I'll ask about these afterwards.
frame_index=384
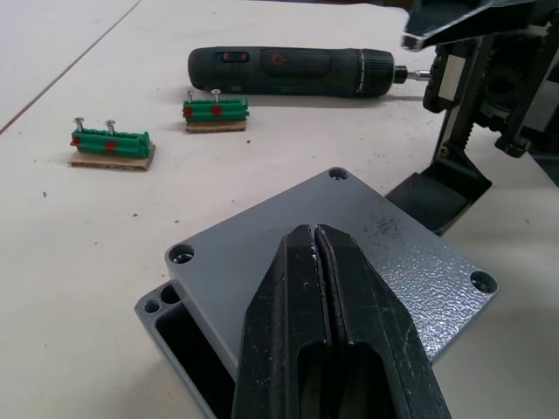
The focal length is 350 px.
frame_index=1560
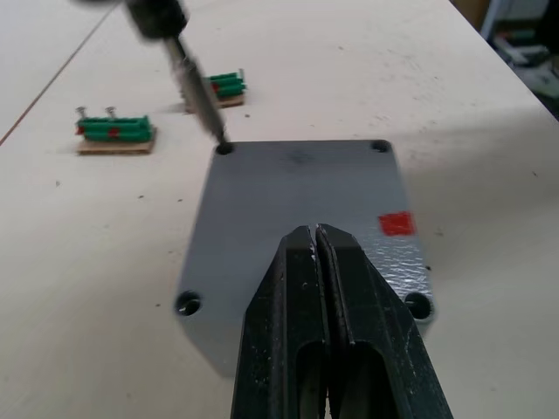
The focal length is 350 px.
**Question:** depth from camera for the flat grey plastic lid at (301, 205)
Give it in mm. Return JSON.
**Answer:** {"estimate_mm": 116}

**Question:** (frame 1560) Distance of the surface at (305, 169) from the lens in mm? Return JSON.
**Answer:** {"estimate_mm": 127}

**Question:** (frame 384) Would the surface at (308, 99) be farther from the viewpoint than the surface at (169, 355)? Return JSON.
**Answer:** {"estimate": true}

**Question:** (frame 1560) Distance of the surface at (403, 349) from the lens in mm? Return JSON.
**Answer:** {"estimate_mm": 58}

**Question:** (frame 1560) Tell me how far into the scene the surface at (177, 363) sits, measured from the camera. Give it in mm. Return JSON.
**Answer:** {"estimate_mm": 135}

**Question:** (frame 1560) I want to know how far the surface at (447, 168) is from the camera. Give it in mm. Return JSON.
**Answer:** {"estimate_mm": 201}

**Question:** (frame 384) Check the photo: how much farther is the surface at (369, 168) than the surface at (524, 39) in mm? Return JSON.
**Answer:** {"estimate_mm": 99}

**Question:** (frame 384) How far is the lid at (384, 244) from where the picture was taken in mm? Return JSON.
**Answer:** {"estimate_mm": 113}

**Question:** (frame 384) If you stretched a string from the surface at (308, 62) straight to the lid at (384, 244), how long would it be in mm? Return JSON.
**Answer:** {"estimate_mm": 206}

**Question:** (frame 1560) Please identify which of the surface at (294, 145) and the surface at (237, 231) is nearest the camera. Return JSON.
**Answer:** {"estimate": "surface at (237, 231)"}

